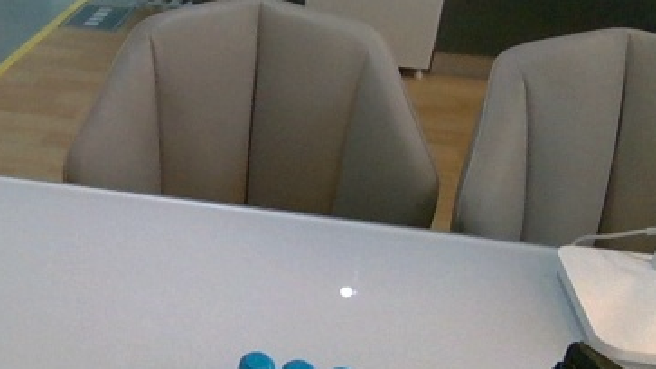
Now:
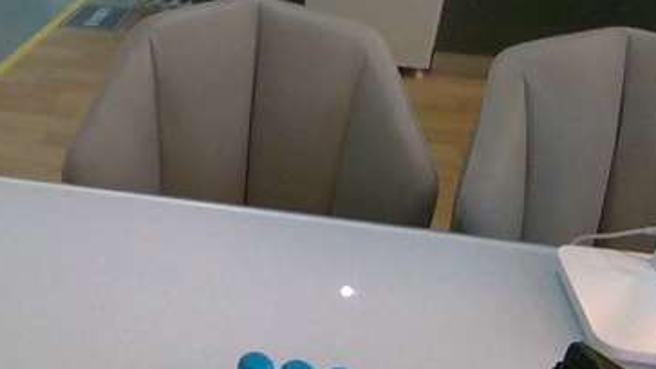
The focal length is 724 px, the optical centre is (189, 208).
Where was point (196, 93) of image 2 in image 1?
[196, 93]
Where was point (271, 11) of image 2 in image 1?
[272, 12]
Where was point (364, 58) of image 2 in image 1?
[364, 59]
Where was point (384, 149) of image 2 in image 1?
[384, 149]
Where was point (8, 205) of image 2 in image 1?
[8, 205]
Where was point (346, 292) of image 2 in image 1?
[346, 292]
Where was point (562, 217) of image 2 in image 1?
[563, 218]
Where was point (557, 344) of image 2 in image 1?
[557, 344]
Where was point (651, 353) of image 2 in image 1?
[650, 353]
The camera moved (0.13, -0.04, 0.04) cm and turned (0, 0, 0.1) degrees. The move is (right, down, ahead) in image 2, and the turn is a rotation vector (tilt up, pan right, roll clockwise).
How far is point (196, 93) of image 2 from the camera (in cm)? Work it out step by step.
In image 1: (196, 93)
Lens distortion: small
With the camera's turn undone = (196, 93) rotated by (0, 0, -0.1) degrees = (196, 93)
Parallax in x = 196 - 196 = 0 px, too small to triangulate
Estimated depth: about 90.4 cm
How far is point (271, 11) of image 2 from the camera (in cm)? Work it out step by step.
In image 1: (272, 12)
Lens distortion: small
With the camera's turn undone = (272, 12) rotated by (0, 0, -0.1) degrees = (272, 12)
Parallax in x = 272 - 271 = 1 px, too small to triangulate
Estimated depth: about 88.8 cm
